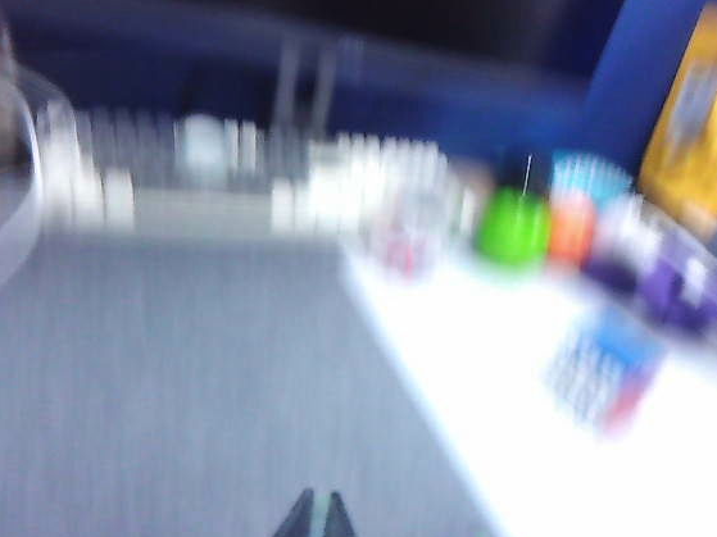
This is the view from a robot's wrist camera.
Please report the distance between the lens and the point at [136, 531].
roughly 25.5cm
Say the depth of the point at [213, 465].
roughly 29.3cm
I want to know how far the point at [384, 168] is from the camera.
roughly 65.2cm
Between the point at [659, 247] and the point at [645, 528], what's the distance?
roughly 33.2cm
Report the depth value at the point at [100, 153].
roughly 52.4cm
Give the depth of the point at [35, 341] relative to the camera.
roughly 33.9cm
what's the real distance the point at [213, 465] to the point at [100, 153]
roughly 34.3cm
